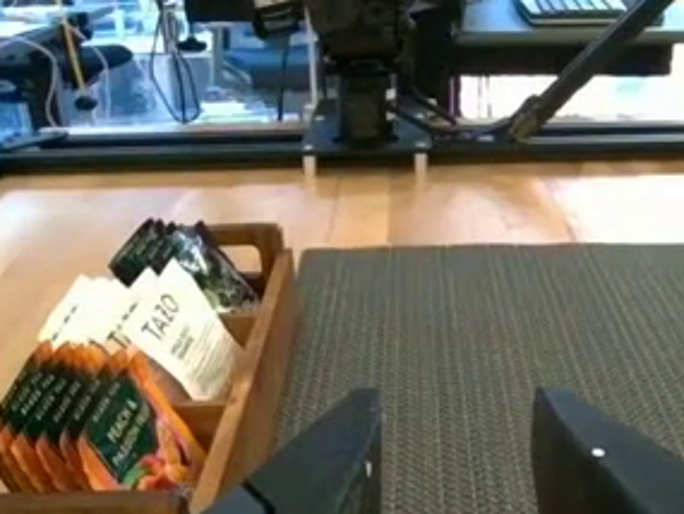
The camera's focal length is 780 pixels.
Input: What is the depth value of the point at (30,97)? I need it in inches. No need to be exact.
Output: ~88 inches.
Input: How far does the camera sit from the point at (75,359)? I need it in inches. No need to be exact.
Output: ~12 inches.
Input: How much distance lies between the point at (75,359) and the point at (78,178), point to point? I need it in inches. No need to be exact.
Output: ~20 inches.
